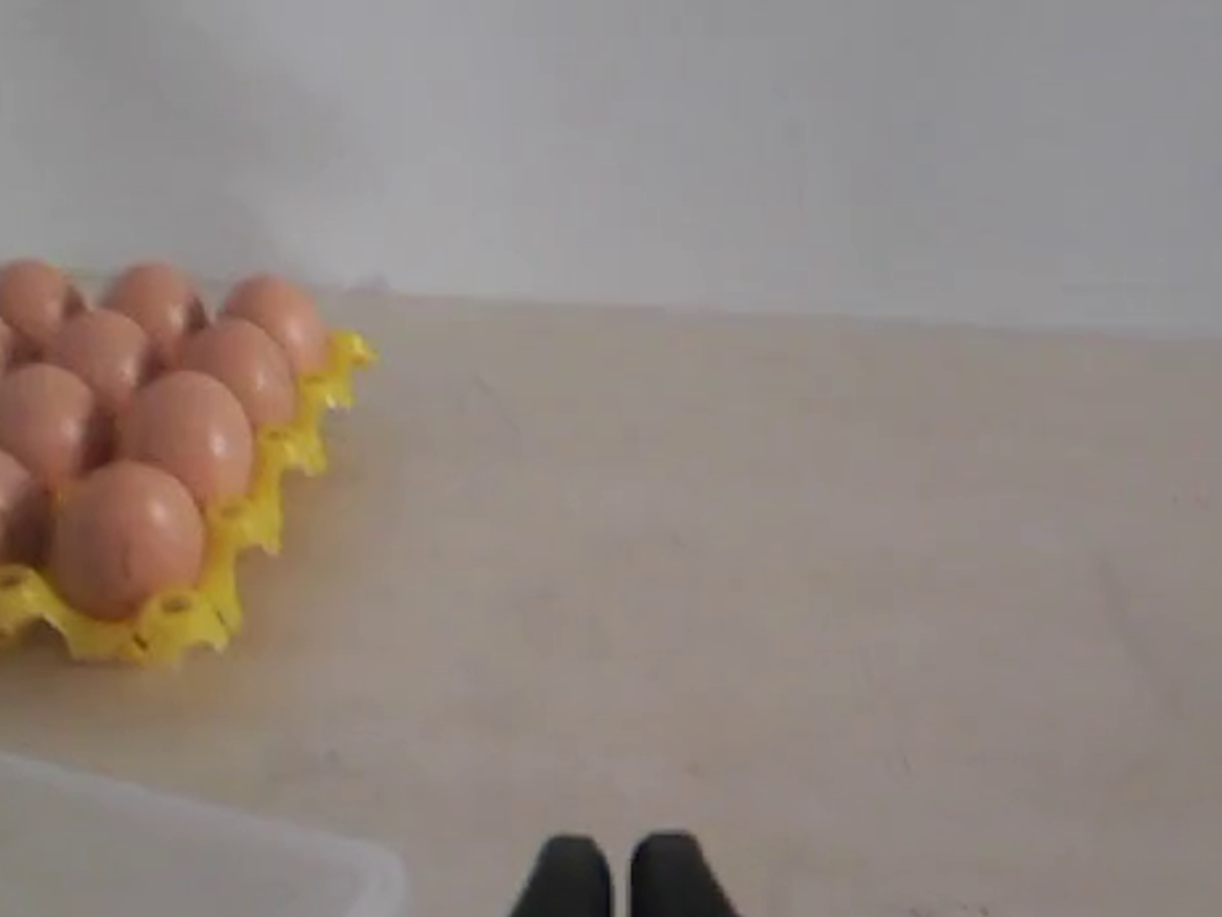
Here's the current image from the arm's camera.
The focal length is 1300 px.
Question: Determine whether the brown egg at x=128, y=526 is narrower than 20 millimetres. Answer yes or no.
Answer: No

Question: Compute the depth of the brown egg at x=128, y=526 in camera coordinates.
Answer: 39.2 centimetres

